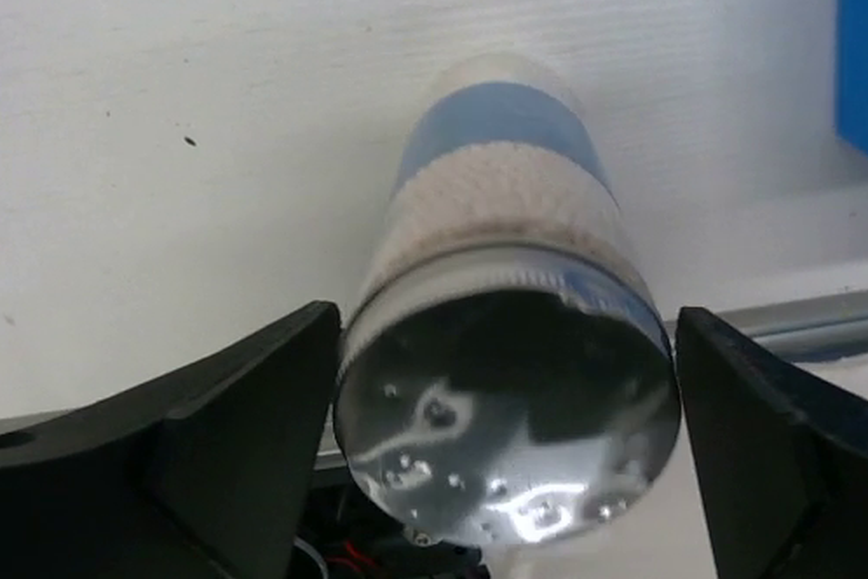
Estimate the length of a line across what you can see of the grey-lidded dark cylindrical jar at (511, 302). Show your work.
Physical span ≈ 5.1 cm
Opposite edges: (342, 368), (631, 257)
Span in the image = √((631 - 342)² + (368 - 257)²) = 310 px
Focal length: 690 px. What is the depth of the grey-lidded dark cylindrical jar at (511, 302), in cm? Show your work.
Depth = focal length × physical span / span in the image = 690 × 5.1 / 310 = 11.4 cm
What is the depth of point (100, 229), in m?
0.251
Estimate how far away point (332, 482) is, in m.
0.306
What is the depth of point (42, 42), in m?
0.220
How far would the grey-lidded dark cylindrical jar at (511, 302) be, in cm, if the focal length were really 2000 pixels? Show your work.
Depth = focal length × physical span / span in the image = 2000 × 5.1 / 310 = 32.9 cm
